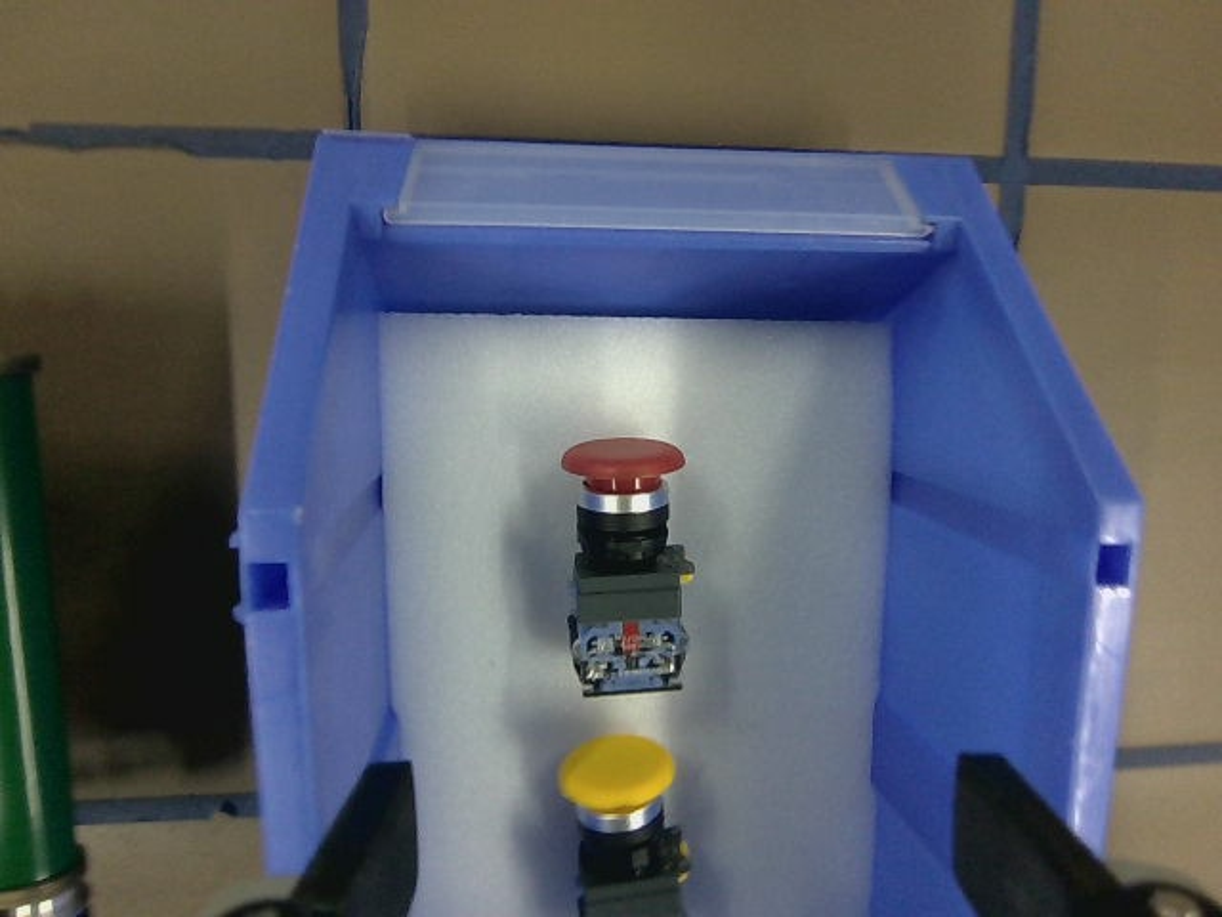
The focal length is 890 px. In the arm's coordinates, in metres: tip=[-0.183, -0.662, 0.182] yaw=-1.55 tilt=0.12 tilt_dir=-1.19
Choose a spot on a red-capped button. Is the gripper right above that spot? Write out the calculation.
Red-capped button: at (625, 463)
Where the gripper would land: (612, 623)
Gap right in the image ≈ 0.004 m
Gap up in the image ≈ 0.050 m
Image right, in the arm's axes = (cos(yaw), sin(yaw)) = (cos(-1.55), sin(-1.55)) = (0.021, -1.000)
Image up, in the arm's axes = (-sin(yaw), cos(yaw)) = (1.000, 0.021)
Move = gap right × image right + gap up × image up = 0.004 × (0.021, -1.000) + 0.050 × (1.000, 0.021) = (0.050, -0.003) m
Goal = tip + move = (-0.183, -0.662) + (0.050, -0.003) = (-0.133, -0.665) m
Distance to move = √(0.050² + (-0.003)²) = 0.050 m
Lined up (within 0.02 m)? 0.050 ≥ 0.02, so no
